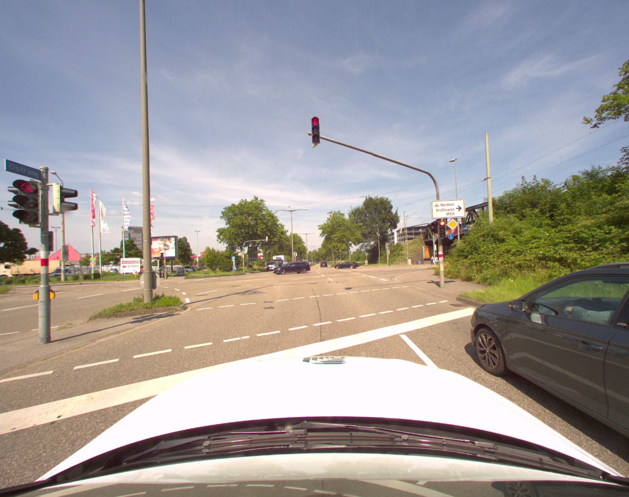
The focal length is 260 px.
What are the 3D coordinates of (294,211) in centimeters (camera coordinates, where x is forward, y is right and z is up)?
(4474, -340, 621)

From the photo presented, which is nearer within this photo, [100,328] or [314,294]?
[100,328]

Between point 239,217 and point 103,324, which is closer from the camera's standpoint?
point 103,324

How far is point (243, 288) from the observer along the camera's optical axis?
573 inches

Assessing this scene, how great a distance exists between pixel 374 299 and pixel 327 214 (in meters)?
52.5

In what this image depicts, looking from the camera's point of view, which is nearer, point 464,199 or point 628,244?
point 628,244

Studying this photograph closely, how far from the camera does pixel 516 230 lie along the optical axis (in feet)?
48.1

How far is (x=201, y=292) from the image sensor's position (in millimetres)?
13628

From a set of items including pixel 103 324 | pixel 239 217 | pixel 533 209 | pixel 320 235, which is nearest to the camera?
pixel 103 324

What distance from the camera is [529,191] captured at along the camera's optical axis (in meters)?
19.5

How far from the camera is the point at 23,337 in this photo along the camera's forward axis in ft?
19.1

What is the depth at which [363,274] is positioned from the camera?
2447 centimetres

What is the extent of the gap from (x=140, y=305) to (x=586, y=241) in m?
15.6

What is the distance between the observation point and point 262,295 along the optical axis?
11.5m

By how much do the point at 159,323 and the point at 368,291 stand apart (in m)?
8.12

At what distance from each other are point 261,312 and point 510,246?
12.3 meters

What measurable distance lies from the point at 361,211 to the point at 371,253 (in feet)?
39.5

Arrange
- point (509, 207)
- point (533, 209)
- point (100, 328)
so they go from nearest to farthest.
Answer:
point (100, 328), point (533, 209), point (509, 207)

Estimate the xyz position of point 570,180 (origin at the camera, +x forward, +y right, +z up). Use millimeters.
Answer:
(17139, 17029, 4456)

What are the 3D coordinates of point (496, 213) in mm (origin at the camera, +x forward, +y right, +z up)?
(21869, 15403, 2911)

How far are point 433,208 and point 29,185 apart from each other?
13021 millimetres

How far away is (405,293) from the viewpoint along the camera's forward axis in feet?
34.7

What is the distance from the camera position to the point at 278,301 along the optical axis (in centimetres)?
957
